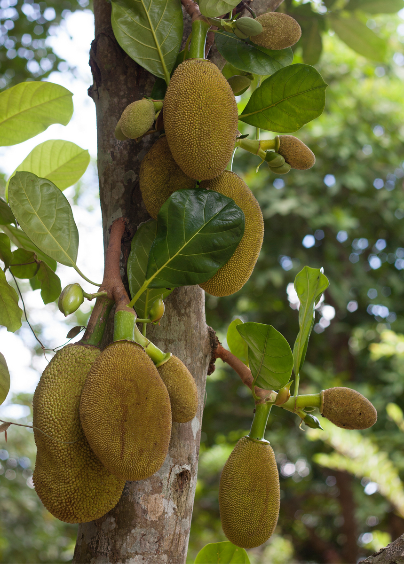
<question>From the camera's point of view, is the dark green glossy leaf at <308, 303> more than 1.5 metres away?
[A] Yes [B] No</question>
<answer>B</answer>
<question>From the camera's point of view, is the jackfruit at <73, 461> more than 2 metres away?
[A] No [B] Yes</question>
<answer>A</answer>
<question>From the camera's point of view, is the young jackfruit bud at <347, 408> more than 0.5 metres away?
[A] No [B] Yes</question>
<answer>B</answer>
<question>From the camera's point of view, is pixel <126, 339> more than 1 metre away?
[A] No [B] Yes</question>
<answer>A</answer>
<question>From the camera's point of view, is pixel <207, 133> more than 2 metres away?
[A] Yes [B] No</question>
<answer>B</answer>
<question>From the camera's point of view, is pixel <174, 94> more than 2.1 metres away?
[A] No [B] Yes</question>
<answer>A</answer>
